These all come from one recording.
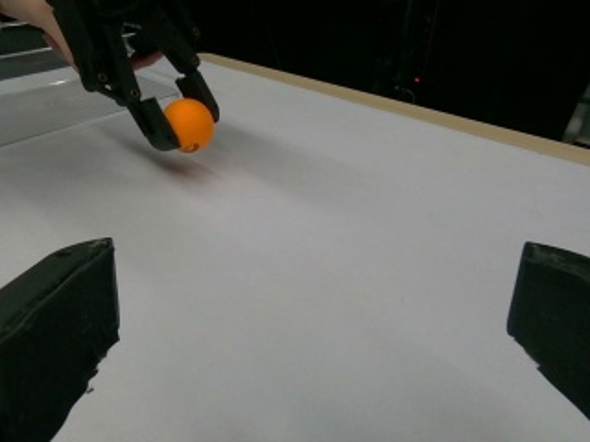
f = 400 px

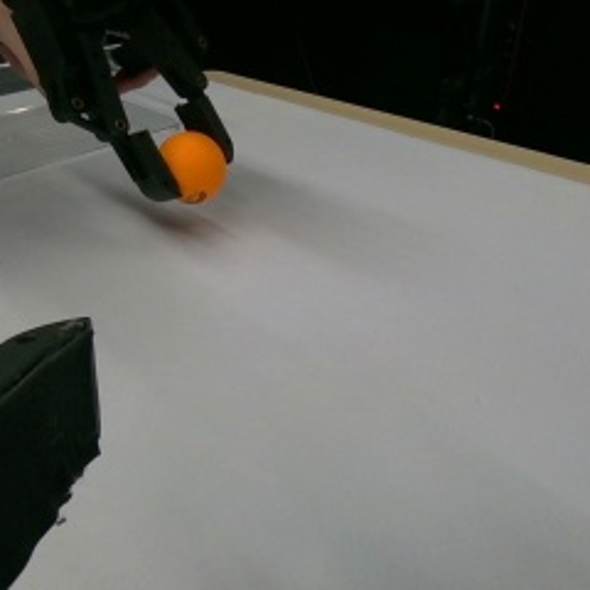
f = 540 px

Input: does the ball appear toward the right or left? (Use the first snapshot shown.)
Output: Left
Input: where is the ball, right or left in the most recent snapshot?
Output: Left
